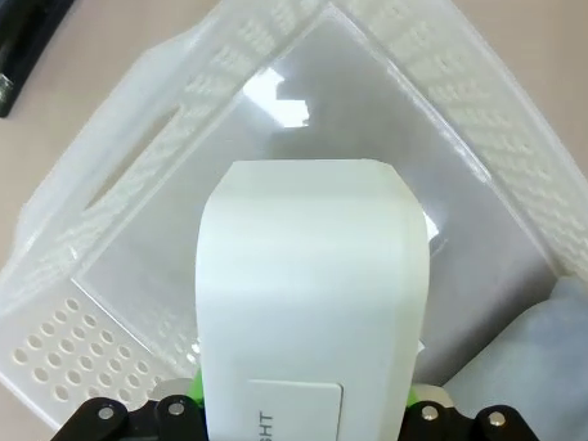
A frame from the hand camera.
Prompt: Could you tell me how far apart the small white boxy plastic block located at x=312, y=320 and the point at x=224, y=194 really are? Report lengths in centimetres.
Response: Roughly 2.9 centimetres.

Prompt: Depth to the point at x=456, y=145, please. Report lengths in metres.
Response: Roughly 0.194 metres.

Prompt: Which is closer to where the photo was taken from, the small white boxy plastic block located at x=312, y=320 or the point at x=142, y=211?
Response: The small white boxy plastic block located at x=312, y=320.

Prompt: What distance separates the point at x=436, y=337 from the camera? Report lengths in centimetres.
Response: Roughly 22.0 centimetres.

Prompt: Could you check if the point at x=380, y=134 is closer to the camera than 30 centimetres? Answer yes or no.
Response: Yes.

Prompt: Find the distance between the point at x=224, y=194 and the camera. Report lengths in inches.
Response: Roughly 3.5 inches.

